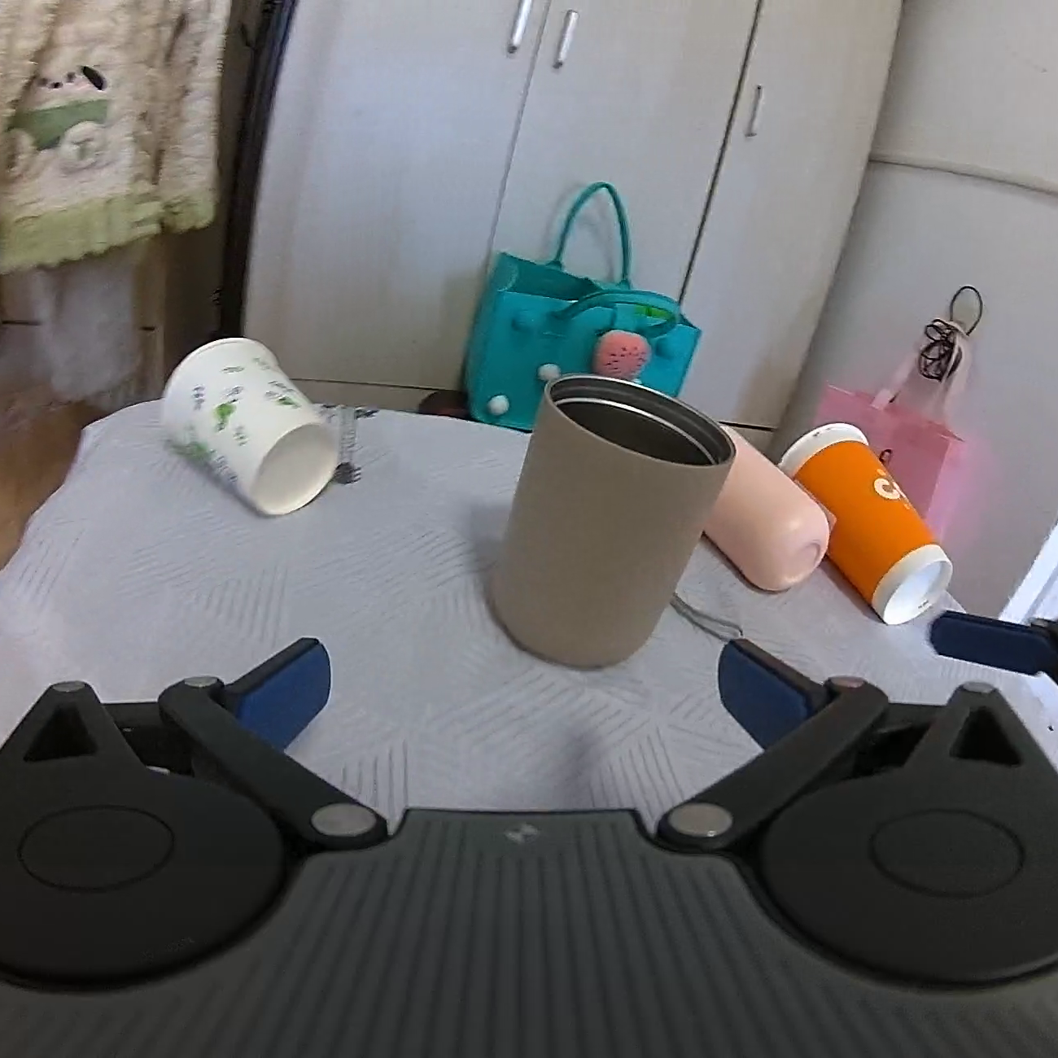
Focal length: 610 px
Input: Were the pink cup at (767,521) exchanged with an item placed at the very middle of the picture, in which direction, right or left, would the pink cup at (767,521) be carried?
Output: left
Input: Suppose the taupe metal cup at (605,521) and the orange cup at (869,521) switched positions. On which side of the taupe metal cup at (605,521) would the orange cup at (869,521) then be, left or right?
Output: left
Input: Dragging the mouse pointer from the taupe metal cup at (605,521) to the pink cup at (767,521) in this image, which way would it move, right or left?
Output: right
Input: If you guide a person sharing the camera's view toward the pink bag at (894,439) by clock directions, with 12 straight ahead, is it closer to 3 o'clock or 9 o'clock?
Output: 3 o'clock
